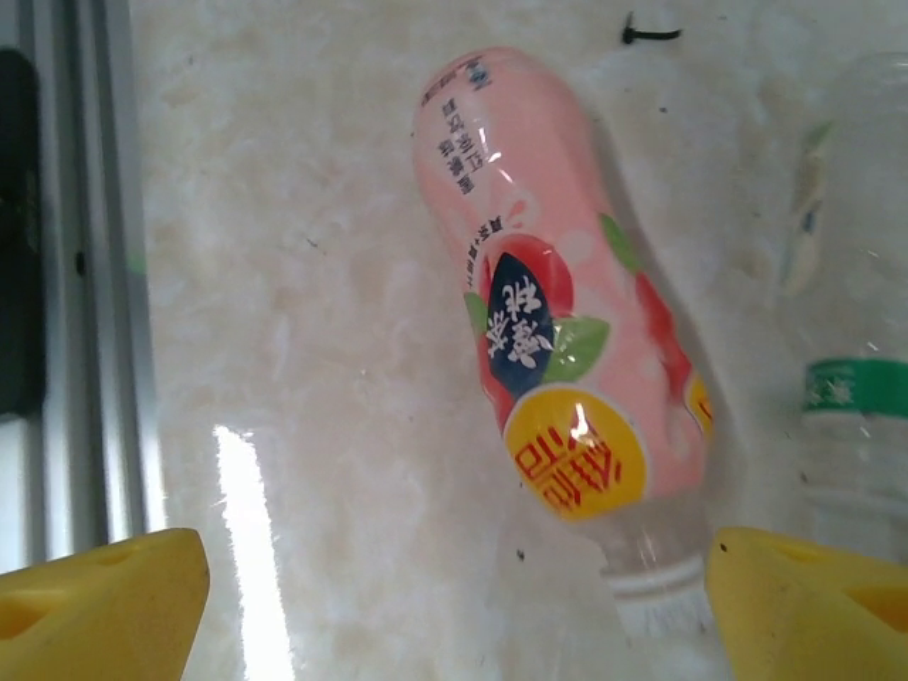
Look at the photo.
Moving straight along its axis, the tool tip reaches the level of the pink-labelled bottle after 3 inches.
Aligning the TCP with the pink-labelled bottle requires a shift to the right.
